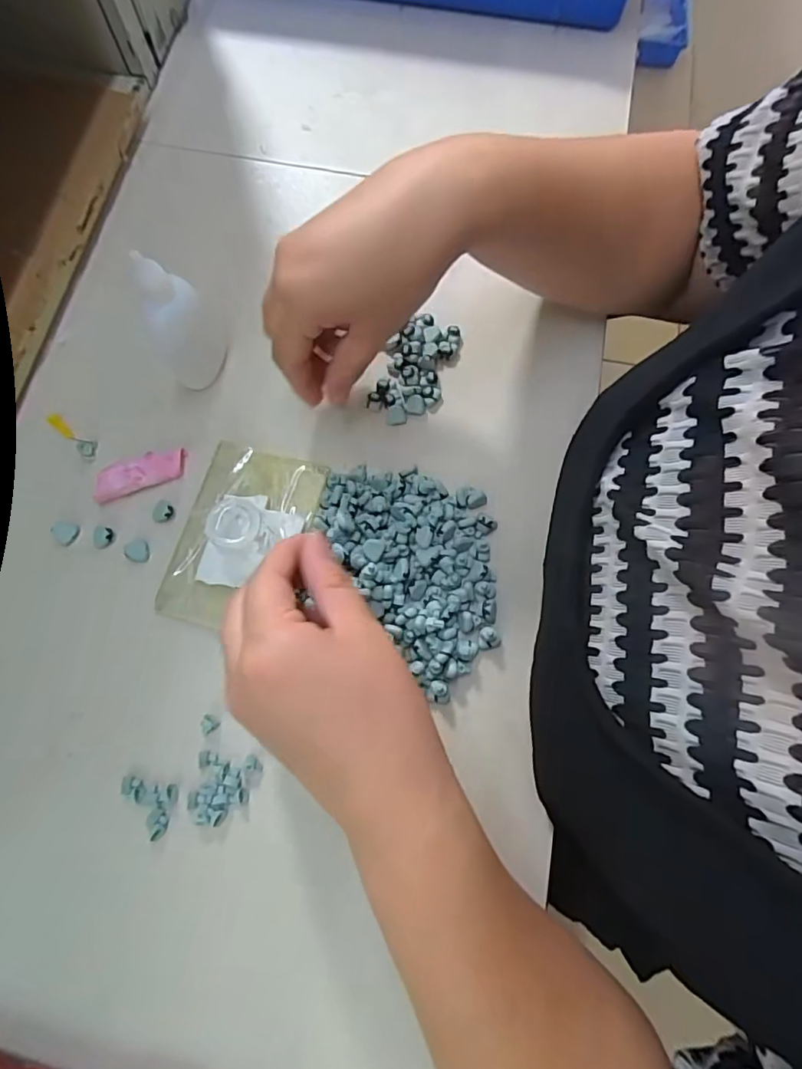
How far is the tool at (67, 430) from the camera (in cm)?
32.2
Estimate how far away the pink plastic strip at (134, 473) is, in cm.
31.2
